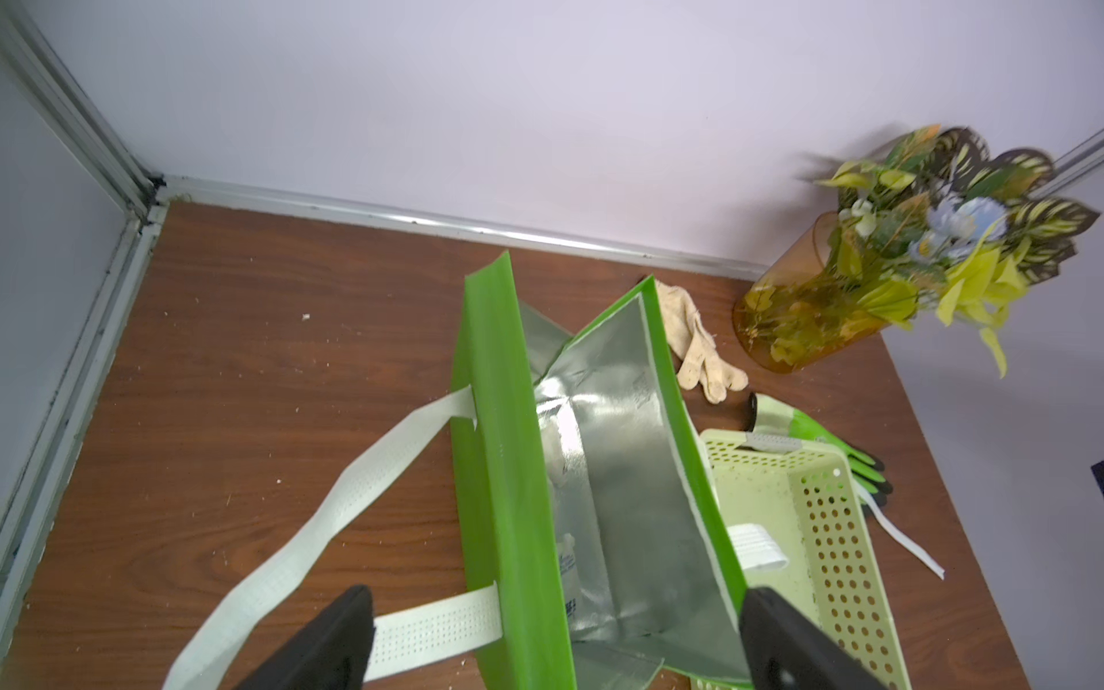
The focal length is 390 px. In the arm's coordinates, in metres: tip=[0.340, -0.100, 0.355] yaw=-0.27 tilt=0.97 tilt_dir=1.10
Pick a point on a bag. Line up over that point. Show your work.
Bag: pixel (502, 478)
Going straight down, the gripper lands at: (492, 586)
Offset right in the picture: about -0.001 m
Offset up in the picture: about 0.042 m
Picture right, in the arm's axes = (cos(yaw), sin(yaw)) = (cos(-0.27), sin(-0.27)) = (0.964, -0.267)
Picture up, in the arm's axes = (-sin(yaw), cos(yaw)) = (0.267, 0.964)
Move = offset right * picture right + offset up * picture up = -0.001 * (0.964, -0.267) + 0.042 * (0.267, 0.964) = (0.010, 0.041) m
New position = tip + move = (0.340, -0.100) + (0.010, 0.041) = (0.350, -0.059) m
Length of the move = sqrt(0.010^2 + 0.041^2) = 0.042 m
Lined up already (within 0.02 m)? 0.042 >= 0.02, so no
